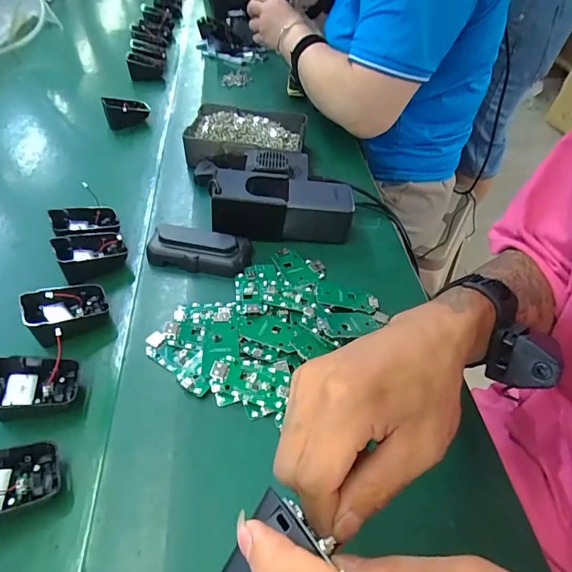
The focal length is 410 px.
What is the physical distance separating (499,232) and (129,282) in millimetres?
378

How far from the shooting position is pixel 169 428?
31.8 cm

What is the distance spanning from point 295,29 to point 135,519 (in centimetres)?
70.8

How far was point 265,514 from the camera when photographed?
17.4 cm

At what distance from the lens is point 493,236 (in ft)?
1.286

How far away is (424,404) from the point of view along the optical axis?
0.193m

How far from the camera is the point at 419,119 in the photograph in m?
0.654

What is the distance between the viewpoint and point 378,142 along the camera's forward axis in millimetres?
662

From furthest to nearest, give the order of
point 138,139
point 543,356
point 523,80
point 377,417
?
1. point 523,80
2. point 138,139
3. point 543,356
4. point 377,417

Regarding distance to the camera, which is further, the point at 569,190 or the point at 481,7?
the point at 481,7

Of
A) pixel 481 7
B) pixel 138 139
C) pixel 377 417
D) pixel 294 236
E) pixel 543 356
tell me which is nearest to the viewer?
pixel 377 417

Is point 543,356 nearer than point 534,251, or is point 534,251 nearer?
point 543,356

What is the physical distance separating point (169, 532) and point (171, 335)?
0.156 metres

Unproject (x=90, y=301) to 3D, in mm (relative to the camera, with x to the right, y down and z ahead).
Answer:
(-190, 15, 398)

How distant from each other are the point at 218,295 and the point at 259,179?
0.484 ft

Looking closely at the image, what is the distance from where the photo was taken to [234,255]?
1.398 feet

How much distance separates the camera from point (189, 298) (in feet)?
1.333

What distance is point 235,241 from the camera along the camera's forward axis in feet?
1.411

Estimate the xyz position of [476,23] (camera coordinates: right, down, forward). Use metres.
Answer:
(0.258, -0.355, 0.553)

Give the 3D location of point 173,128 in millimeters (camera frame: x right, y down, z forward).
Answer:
(-186, -261, 677)

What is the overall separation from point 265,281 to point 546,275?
250mm

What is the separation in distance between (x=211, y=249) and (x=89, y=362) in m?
0.156

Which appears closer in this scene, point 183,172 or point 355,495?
point 355,495
